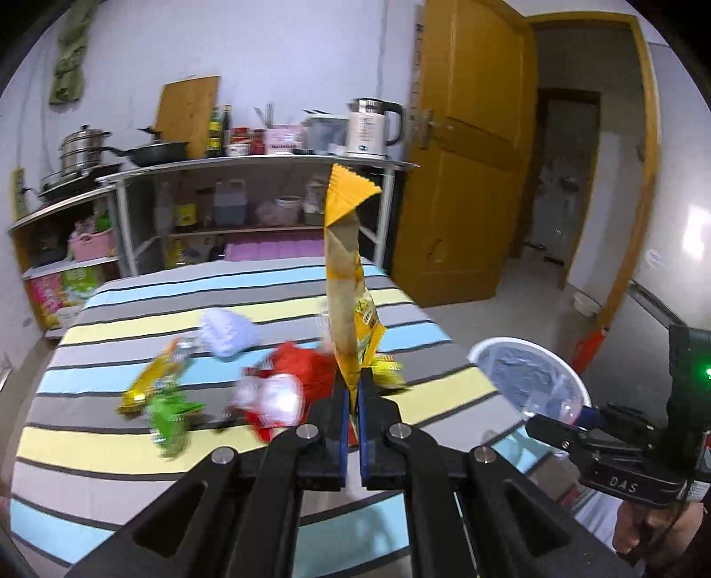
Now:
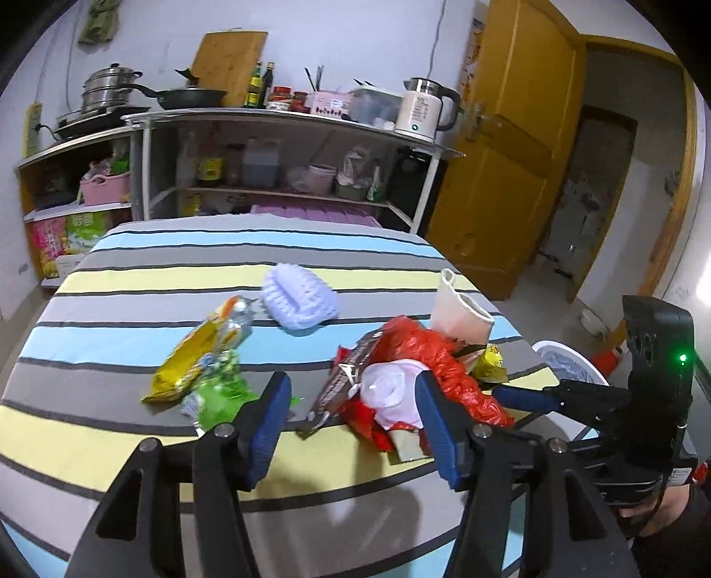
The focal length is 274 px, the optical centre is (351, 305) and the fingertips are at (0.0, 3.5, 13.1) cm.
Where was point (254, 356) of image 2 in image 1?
[194, 378]
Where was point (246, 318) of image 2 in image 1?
[187, 352]
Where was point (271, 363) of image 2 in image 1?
[206, 383]
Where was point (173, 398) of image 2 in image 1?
[135, 409]
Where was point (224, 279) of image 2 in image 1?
[180, 323]
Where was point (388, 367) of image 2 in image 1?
[269, 381]
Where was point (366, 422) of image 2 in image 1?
[255, 422]
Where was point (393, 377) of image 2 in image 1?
[272, 388]
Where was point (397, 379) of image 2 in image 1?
[275, 390]
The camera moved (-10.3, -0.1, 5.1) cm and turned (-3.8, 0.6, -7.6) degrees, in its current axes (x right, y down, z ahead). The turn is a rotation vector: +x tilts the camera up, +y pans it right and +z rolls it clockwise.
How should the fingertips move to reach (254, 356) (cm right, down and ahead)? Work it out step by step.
In image 1: (194, 378)
Lens distortion: too large to triangulate
Depth ~ 20.1 cm
Right of the camera ~ -7.5 cm
Down from the camera ~ 4.0 cm
Offset = (right, down, depth) - fingertips = (-7.5, 4.0, 20.1) - (0.0, 3.5, 13.1) = (-7.5, 0.5, 7.0) cm
Between the fingers? no
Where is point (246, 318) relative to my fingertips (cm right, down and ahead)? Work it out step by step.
In image 1: (187, 352)
Lens distortion: too large to triangulate
Depth ~ 20.7 cm
Right of the camera ~ -8.3 cm
Down from the camera ~ 1.0 cm
Offset = (right, down, depth) - fingertips = (-8.3, 1.0, 20.7) - (0.0, 3.5, 13.1) = (-8.3, -2.5, 7.6) cm
Between the fingers? no
